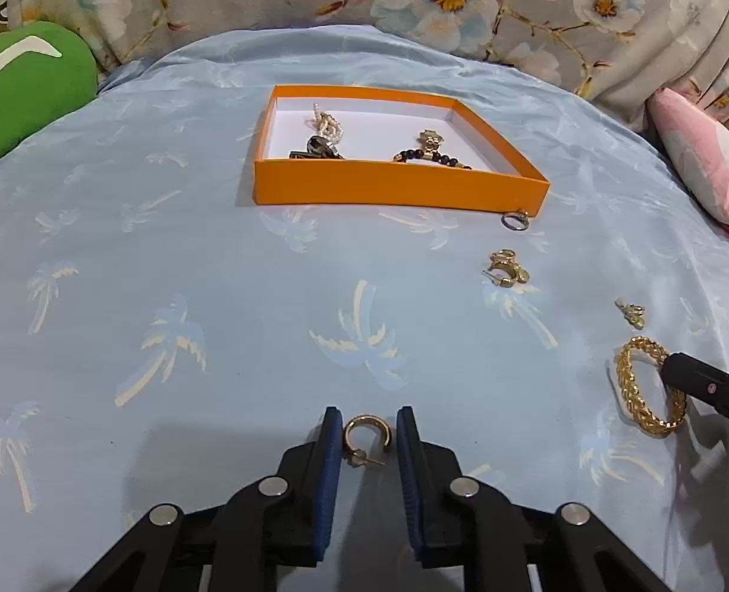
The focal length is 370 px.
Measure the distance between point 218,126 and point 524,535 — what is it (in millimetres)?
388

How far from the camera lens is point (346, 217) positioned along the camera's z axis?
0.220 m

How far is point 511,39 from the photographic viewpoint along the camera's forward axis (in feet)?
1.715

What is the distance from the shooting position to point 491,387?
0.145 metres

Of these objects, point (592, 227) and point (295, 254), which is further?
point (592, 227)

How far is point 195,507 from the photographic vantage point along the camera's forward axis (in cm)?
9.6

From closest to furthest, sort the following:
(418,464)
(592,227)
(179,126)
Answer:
(418,464)
(592,227)
(179,126)

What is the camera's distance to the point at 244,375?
0.443 ft

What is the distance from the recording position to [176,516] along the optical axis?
61mm

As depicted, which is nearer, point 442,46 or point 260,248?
point 260,248

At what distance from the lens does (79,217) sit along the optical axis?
198 millimetres

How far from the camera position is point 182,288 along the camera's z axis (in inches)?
6.43

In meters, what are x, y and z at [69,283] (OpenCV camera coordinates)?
(-0.165, -0.010, 0.155)

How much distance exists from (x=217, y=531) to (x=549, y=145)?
476 mm

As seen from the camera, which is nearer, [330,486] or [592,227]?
[330,486]

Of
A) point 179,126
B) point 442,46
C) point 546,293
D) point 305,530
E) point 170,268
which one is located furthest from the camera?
point 442,46

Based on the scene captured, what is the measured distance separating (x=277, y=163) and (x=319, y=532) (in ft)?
0.632

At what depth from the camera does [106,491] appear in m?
0.092

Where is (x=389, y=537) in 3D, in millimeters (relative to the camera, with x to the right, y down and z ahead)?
(8, 77, 98)

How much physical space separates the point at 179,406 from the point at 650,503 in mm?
205

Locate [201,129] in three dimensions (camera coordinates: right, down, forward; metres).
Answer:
(-0.163, -0.170, 0.314)

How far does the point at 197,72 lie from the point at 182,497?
55.2cm

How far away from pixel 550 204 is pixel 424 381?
224mm
